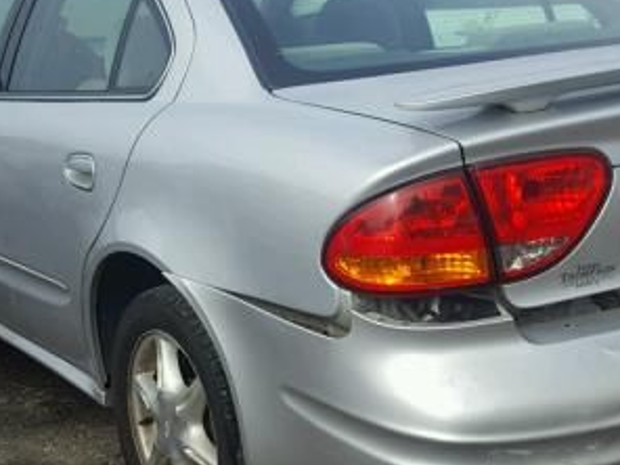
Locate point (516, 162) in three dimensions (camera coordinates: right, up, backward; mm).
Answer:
(401, 137, -2822)

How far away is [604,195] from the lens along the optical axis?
2.88 meters

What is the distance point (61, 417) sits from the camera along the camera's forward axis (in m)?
4.64

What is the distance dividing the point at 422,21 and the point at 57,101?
3.34ft

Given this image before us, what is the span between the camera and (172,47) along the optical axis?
364 cm

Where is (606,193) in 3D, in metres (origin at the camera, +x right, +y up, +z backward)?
(0.59, 0.08, -2.88)

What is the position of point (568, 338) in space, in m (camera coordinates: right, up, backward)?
(0.51, -0.21, -2.86)

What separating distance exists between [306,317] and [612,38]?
4.50 feet

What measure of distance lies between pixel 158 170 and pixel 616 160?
110 centimetres

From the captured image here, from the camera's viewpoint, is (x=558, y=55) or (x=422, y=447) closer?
(x=422, y=447)

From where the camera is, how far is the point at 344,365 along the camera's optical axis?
9.38 ft

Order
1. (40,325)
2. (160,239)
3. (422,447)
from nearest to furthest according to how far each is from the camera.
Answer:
(422,447), (160,239), (40,325)

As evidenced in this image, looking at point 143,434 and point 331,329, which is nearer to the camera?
point 331,329

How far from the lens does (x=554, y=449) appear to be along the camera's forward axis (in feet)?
9.17

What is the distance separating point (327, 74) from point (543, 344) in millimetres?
935

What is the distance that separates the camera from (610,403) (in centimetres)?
282

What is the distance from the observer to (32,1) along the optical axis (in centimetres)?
439

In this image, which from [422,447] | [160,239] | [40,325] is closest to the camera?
[422,447]

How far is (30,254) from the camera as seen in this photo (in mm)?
4051

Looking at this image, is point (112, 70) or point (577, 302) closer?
point (577, 302)

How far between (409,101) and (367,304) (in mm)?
409

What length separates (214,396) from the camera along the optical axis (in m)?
3.22

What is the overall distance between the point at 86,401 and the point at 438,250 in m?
2.25
